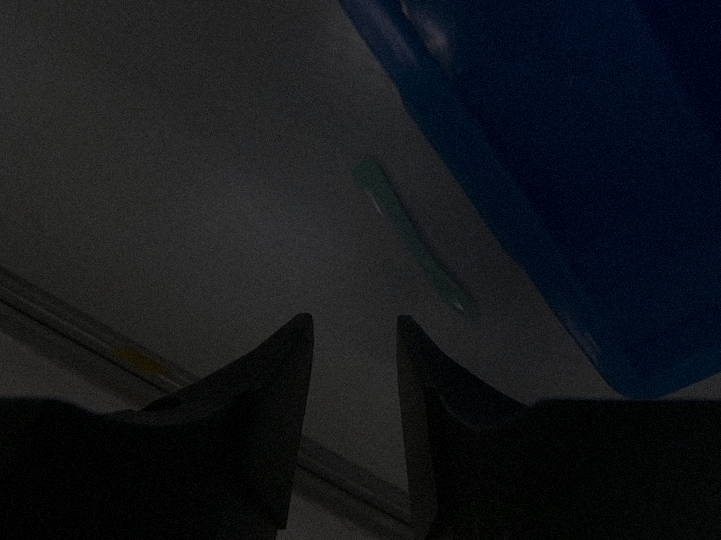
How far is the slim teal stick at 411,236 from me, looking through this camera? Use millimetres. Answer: 232
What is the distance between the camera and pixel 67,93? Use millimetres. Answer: 236
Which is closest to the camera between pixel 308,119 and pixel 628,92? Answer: pixel 628,92
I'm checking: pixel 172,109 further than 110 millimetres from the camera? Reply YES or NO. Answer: YES.
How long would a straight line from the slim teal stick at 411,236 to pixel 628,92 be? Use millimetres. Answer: 116
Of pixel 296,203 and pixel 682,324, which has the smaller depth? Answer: pixel 682,324
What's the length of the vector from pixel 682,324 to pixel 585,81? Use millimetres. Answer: 108
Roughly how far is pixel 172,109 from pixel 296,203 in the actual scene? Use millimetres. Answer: 80
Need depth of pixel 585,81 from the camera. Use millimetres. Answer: 191
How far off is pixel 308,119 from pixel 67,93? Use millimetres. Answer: 135
